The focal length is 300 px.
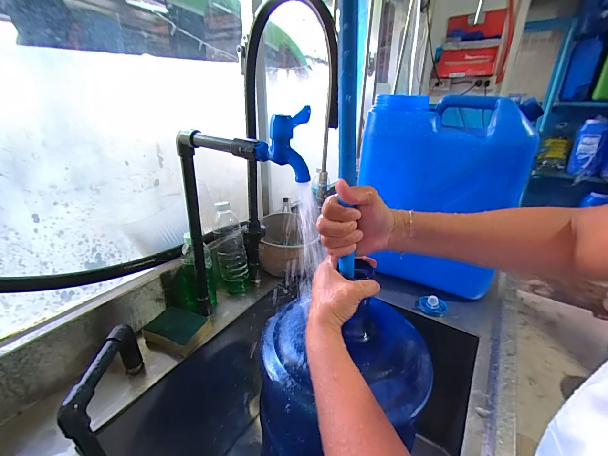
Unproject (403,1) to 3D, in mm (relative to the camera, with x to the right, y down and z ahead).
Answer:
(507, -1157, 1536)

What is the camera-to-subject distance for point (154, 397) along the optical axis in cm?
56.2

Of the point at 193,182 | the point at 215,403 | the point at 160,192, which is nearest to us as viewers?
the point at 193,182

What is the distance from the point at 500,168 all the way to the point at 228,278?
1.919ft

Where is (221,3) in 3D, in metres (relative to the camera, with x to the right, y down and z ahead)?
(-0.387, -1.049, 1.409)

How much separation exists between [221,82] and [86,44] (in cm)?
29.4

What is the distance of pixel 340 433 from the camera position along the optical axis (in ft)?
0.88

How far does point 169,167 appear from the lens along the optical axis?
2.237 ft

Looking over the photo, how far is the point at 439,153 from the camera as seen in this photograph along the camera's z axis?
58.4cm

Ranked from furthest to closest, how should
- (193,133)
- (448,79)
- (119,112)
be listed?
(448,79)
(119,112)
(193,133)

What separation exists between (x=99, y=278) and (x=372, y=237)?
1.441 ft

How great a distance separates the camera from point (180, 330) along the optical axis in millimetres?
541

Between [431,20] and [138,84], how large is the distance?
1745 millimetres

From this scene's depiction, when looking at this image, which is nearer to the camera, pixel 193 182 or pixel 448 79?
pixel 193 182

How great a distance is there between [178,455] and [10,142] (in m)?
0.71

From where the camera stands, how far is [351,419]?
0.892ft

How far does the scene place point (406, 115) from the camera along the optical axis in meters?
0.60

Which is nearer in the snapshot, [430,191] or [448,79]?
[430,191]

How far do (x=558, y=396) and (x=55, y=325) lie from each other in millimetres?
1960

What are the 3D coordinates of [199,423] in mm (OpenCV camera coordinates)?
(-256, 480, 739)

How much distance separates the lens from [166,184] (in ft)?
2.26

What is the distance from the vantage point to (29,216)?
508 mm
